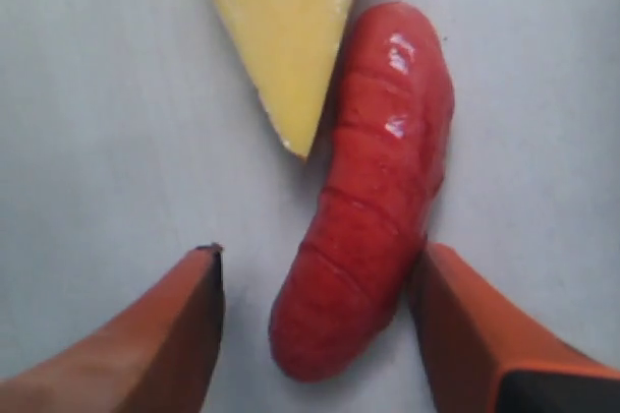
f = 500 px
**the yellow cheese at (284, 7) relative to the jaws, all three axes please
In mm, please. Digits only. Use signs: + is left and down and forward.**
[+7, -63, +3]

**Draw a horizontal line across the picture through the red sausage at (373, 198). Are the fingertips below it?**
yes

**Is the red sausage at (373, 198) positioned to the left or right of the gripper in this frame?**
right

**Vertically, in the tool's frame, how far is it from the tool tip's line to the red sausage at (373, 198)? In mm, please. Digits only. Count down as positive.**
-23

